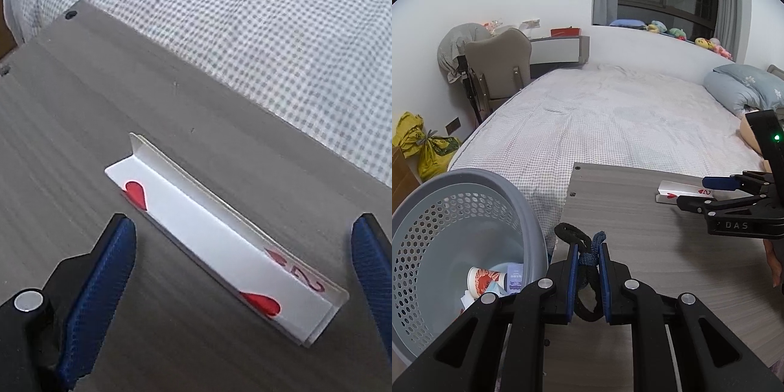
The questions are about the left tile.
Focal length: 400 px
Tell me how far into the scene the folded card at pixel column 222, row 240 sits, measured from the camera. -> 12.3 cm
depth check: the spot at pixel column 271, row 266 beyond the spot at pixel column 275, row 151? Answer yes or no. -> No
Does the camera see the spot at pixel column 200, row 146 from a shorter distance than the spot at pixel column 309, row 361? Answer yes or no. -> No
Would you say the spot at pixel column 359, row 241 is behind the spot at pixel column 224, row 39, depth-wise, from the camera's view? Answer yes or no. -> No
